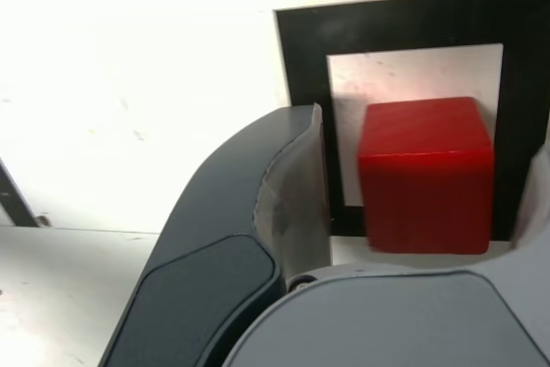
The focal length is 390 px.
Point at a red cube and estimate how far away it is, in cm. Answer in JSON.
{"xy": [426, 157], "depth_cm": 11.3}
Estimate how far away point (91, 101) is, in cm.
17.9
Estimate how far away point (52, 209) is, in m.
0.222
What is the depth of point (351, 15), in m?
0.139
